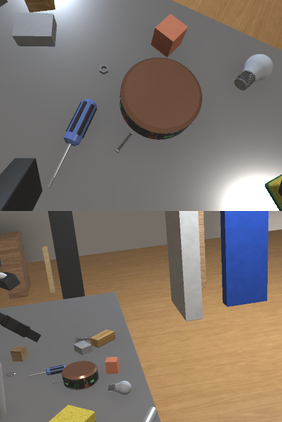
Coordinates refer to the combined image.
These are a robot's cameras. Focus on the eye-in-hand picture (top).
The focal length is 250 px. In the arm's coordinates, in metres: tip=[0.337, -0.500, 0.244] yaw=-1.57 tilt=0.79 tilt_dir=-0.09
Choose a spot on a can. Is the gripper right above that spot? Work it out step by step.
Can: at (159, 98)
Spot straight below the gripper: (133, 189)
Offset right in the image ~ 0.023 m
Offset up in the image ~ 0.086 m
Image right, in the arm's axes = (cos(yaw), sin(yaw)) = (cos(-1.57), sin(-1.57)) = (0.001, -1.000)
Image up, in the arm's axes = (-sin(yaw), cos(yaw)) = (1.000, 0.001)
Move = offset right * image right + offset up * image up = 0.023 * (0.001, -1.000) + 0.086 * (1.000, 0.001) = (0.086, -0.023) m
Goal = tip + move = (0.337, -0.500) + (0.086, -0.023) = (0.423, -0.523) m
Length of the move = sqrt(0.086**2 + (-0.023)**2) = 0.089 m
Lined up (within 0.02 m)? 0.089 >= 0.02, so no
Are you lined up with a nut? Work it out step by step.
Nut: at (104, 66)
Spot straight below the gripper: (133, 189)
Offset right in the image ~ -0.036 m
Offset up in the image ~ 0.137 m
Image right, in the arm's axes = (cos(yaw), sin(yaw)) = (cos(-1.57), sin(-1.57)) = (0.001, -1.000)
Image up, in the arm's axes = (-sin(yaw), cos(yaw)) = (1.000, 0.001)
Move = offset right * image right + offset up * image up = -0.036 * (0.001, -1.000) + 0.137 * (1.000, 0.001) = (0.137, 0.036) m
Goal = tip + move = (0.337, -0.500) + (0.137, 0.036) = (0.474, -0.464) m
Length of the move = sqrt(0.137**2 + 0.036**2) = 0.142 m
Lined up (within 0.02 m)? 0.142 >= 0.02, so no
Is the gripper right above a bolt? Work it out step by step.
Bolt: at (123, 143)
Spot straight below the gripper: (133, 189)
Offset right in the image ~ -0.011 m
Offset up in the image ~ 0.046 m
Image right, in the arm's axes = (cos(yaw), sin(yaw)) = (cos(-1.57), sin(-1.57)) = (0.001, -1.000)
Image up, in the arm's axes = (-sin(yaw), cos(yaw)) = (1.000, 0.001)
Move = offset right * image right + offset up * image up = -0.011 * (0.001, -1.000) + 0.046 * (1.000, 0.001) = (0.046, 0.011) m
Goal = tip + move = (0.337, -0.500) + (0.046, 0.011) = (0.383, -0.489) m
Length of the move = sqrt(0.046**2 + 0.011**2) = 0.047 m
Lined up (within 0.02 m)? 0.047 >= 0.02, so no
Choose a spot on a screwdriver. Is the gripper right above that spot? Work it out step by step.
Screwdriver: at (77, 129)
Spot straight below the gripper: (133, 189)
Offset right in the image ~ -0.058 m
Offset up in the image ~ 0.056 m
Image right, in the arm's axes = (cos(yaw), sin(yaw)) = (cos(-1.57), sin(-1.57)) = (0.001, -1.000)
Image up, in the arm's axes = (-sin(yaw), cos(yaw)) = (1.000, 0.001)
Move = offset right * image right + offset up * image up = -0.058 * (0.001, -1.000) + 0.056 * (1.000, 0.001) = (0.056, 0.058) m
Goal = tip + move = (0.337, -0.500) + (0.056, 0.058) = (0.393, -0.442) m
Length of the move = sqrt(0.056**2 + 0.058**2) = 0.081 m
Lined up (within 0.02 m)? 0.081 >= 0.02, so no
